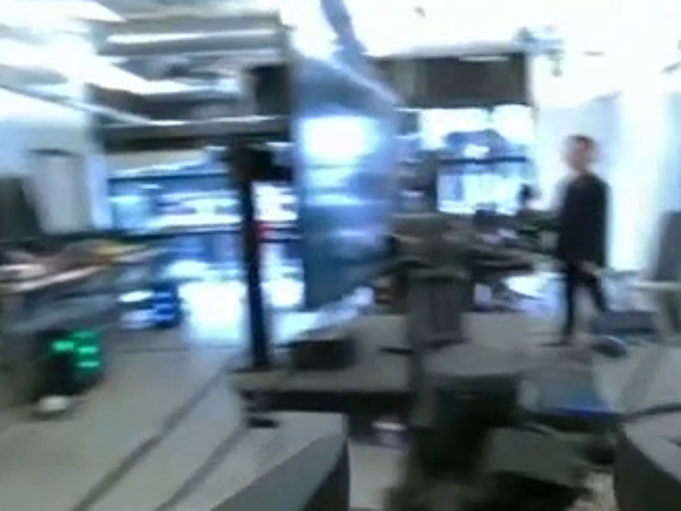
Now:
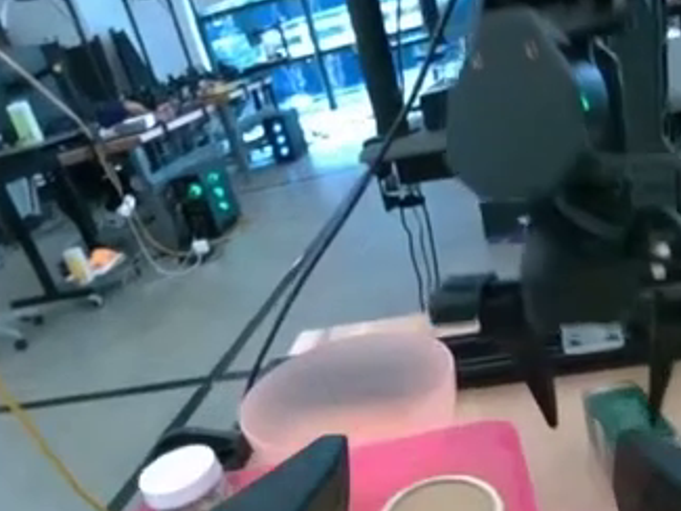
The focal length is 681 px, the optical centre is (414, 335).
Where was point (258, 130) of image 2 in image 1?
[140, 294]
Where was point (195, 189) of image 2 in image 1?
[61, 345]
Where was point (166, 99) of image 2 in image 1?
[53, 251]
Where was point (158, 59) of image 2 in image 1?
[54, 212]
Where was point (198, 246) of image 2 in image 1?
[51, 402]
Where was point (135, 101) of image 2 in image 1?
[19, 249]
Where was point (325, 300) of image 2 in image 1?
[173, 478]
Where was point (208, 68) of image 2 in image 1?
[105, 227]
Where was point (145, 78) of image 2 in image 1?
[36, 227]
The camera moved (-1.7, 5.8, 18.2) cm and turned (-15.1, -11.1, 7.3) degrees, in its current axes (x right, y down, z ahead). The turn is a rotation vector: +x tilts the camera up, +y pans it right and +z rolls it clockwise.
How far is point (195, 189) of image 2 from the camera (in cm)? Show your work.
Match in image 1: (61, 345)
Lens distortion: small
Without the rotation = (61, 345) rotated by (15.1, 11.1, -7.3) degrees = (202, 203)
Disparity in y = 203 - 189 = 14 px
Pixels from centre = 203 - 335 = -132 px
Depth = (focal length * move down - pixels from centre * move ahead) / disparity = (681 * 5.8 - (-132) * 18.2) / 14 = (3949.8 - (-2402.4)) / 14 = 6352.2 / 14 = 453.7 cm
